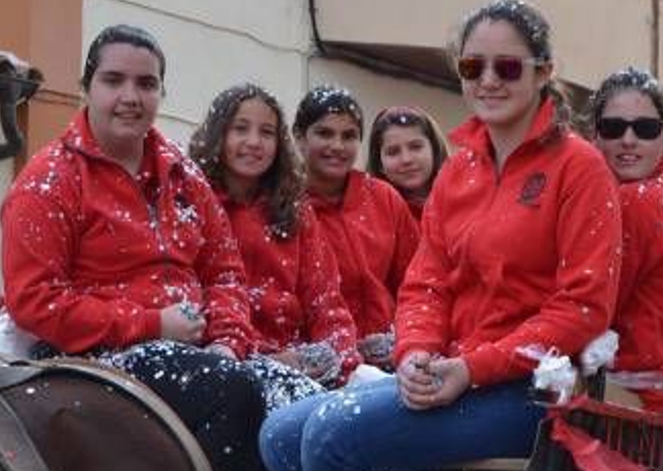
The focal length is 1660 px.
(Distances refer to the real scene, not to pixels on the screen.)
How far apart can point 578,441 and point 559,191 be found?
684mm

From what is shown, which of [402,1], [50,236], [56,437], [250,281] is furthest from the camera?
[402,1]

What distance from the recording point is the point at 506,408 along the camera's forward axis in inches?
149

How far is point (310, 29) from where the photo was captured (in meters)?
13.7

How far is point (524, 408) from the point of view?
3.77m

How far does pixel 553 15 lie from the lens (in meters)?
15.5

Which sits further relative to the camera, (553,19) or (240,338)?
(553,19)

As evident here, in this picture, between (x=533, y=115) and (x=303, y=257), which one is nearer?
(x=533, y=115)

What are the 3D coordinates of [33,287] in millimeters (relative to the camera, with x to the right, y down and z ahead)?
(-719, 127, 4145)

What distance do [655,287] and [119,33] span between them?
5.02ft

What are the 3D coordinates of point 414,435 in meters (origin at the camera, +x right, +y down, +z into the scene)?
(0.19, 0.45, 3.78)

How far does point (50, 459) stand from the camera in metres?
3.45

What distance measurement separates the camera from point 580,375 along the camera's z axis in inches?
149

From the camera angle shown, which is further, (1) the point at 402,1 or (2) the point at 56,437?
(1) the point at 402,1

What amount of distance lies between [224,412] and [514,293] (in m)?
0.79

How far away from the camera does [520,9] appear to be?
161 inches

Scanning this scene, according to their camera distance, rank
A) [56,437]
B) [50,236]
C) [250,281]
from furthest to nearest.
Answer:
[250,281], [50,236], [56,437]

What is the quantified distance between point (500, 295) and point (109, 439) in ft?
3.34

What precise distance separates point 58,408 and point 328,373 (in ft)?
4.32

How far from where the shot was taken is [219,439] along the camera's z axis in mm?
4182

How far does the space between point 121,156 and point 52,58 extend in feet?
22.7

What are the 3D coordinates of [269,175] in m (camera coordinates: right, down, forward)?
(-0.19, -0.18, 5.06)

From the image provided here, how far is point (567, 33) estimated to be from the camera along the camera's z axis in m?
15.8
